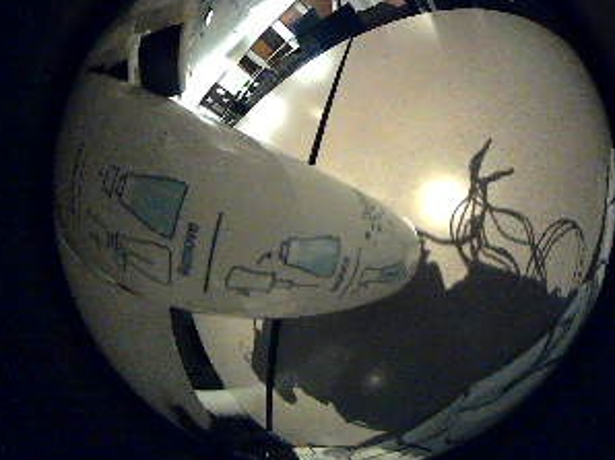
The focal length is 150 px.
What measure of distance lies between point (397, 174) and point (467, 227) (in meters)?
0.06

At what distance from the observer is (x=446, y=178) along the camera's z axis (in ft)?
0.22

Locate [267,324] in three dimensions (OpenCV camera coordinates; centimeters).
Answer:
(-4.6, 10.5, 16.2)

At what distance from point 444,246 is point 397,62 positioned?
0.23 meters

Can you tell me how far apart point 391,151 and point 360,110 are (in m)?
0.08

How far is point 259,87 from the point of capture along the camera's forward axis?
7.501 feet

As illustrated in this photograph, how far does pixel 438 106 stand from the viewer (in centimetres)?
6.9

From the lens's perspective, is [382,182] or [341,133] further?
[341,133]

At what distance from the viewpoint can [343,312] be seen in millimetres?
108

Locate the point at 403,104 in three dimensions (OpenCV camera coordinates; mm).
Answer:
(86, -113, 93)

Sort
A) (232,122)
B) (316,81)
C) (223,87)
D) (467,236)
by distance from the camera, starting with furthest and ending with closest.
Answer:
1. (223,87)
2. (232,122)
3. (316,81)
4. (467,236)

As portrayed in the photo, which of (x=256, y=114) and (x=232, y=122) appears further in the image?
(x=232, y=122)

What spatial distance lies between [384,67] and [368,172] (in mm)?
173

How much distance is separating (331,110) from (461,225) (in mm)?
198

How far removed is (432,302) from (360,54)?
375mm

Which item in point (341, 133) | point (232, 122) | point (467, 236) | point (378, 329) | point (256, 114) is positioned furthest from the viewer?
point (232, 122)

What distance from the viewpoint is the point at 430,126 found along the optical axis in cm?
7.6

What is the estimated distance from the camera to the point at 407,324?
75mm

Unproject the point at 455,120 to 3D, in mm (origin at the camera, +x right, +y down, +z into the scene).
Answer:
(108, -75, 61)

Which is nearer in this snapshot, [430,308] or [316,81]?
[430,308]

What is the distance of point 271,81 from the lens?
235.2cm

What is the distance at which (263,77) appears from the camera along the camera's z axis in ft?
7.50

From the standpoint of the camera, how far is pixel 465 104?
52 mm
